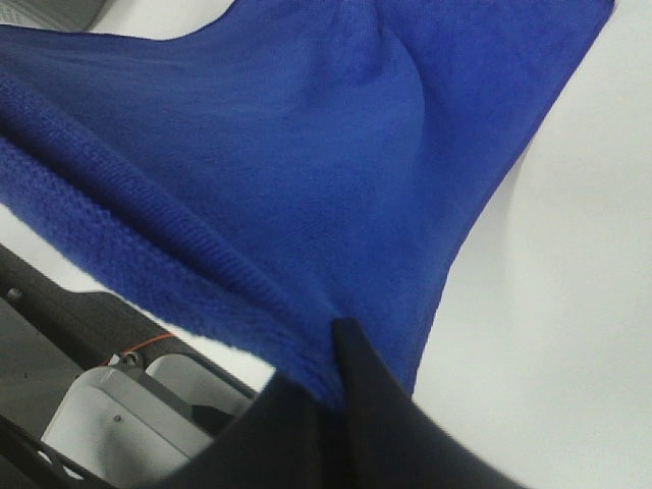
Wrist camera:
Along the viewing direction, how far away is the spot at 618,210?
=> 38.9 cm
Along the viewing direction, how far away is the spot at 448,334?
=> 41.2 cm
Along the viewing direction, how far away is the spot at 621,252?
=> 38.5 cm
